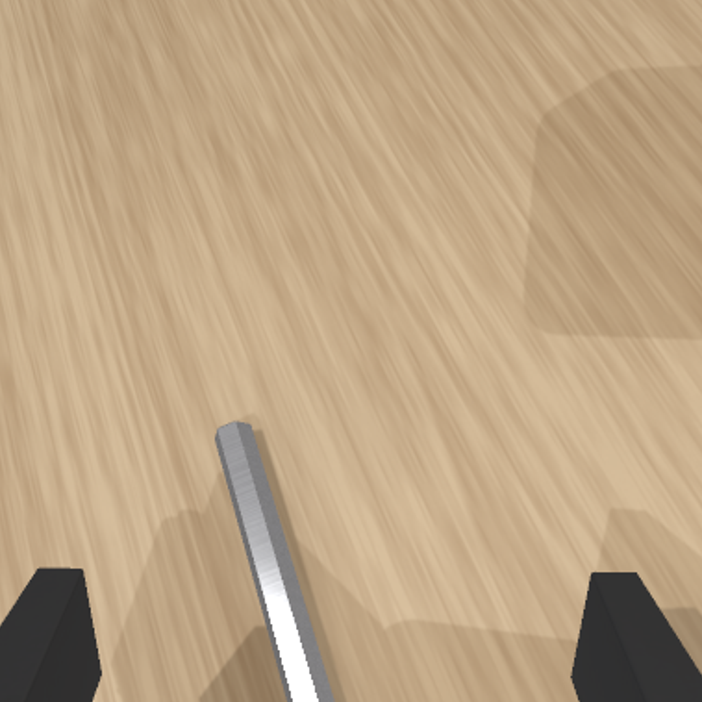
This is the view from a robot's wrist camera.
<question>Where along the depth axis is the spot at column 278, row 480, counting from the camera? I need it in millimeters. Write numbers in words.</question>
<answer>One hundred thirty-four millimetres.</answer>
<question>Now find how far the spot at column 645, row 680 is from the spot at column 356, row 252. I need it in millimeters. Write numbers in words.</question>
<answer>Ninety-three millimetres.</answer>
<question>Is the spot at column 271, row 449 or is the spot at column 645, row 680 the farther one from the camera?</question>
<answer>The spot at column 271, row 449.</answer>
<question>How far back from the lens is the spot at column 667, row 291? I need it in millimeters. Write numbers in words.</question>
<answer>One hundred thirty-four millimetres.</answer>
